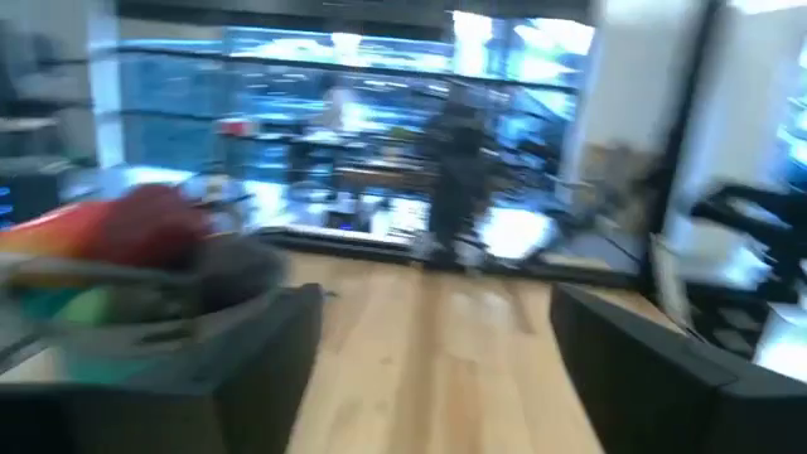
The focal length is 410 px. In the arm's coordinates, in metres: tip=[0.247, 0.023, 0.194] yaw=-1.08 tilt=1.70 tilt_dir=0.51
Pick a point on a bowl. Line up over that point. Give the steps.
Bowl: pixel (139, 314)
Where the gripper would land: below the image
Error right in the image ≈ -0.173 m
Error up in the image ≈ 0.136 m
Image right, in the arm's axes = (cos(yaw), sin(yaw)) = (cos(-1.08), sin(-1.08)) = (0.471, -0.882)
Image up, in the arm's axes = (-sin(yaw), cos(yaw)) = (0.882, 0.471)
Move = error right × image right + error up × image up = -0.173 × (0.471, -0.882) + 0.136 × (0.882, 0.471) = (0.038, 0.217) m
New position = tip + move = (0.247, 0.023) + (0.038, 0.217) = (0.285, 0.240) m
Distance to move = √(0.038² + 0.217²) = 0.220 m
Lined up before moving (within 0.02 m)? 0.220 ≥ 0.02, so no
